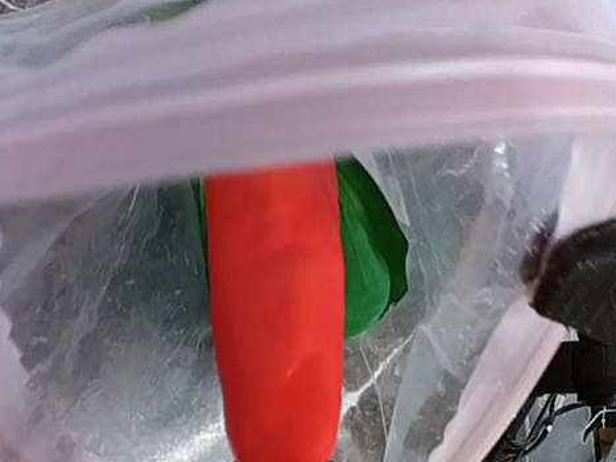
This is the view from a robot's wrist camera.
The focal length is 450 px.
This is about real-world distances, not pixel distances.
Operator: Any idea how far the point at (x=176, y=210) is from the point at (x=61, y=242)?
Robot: 2.7 in.
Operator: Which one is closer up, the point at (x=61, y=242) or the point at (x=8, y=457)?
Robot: The point at (x=8, y=457).
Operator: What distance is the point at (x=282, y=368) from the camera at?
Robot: 3.5 in.
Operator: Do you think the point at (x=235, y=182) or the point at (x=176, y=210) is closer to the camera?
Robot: The point at (x=235, y=182).
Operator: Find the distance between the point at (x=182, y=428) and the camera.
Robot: 9.0 in.
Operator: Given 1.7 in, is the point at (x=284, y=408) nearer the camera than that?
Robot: No.
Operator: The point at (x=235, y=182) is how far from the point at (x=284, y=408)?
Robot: 2.1 in.
